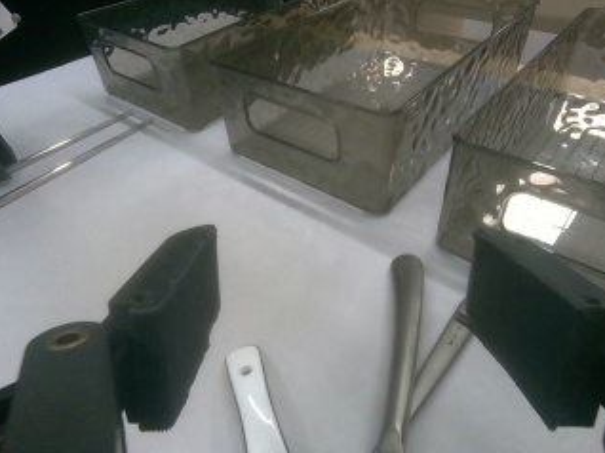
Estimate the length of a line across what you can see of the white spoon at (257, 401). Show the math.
Real size ≈ 1.4 cm
Edges: (238, 407), (269, 398)
Size in the image = √((269 - 238)² + (407 - 398)²) = 32 px
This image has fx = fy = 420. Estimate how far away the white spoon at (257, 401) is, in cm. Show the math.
Depth = focal length · real size / size in the image = 420 · 1.4 / 32 = 18.4 cm
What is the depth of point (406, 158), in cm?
26.6
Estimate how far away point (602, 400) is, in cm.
6.9
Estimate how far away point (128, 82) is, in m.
0.395
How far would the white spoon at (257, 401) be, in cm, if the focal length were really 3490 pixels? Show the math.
Depth = focal length · real size / size in the image = 3490 · 1.4 / 32 = 152.7 cm
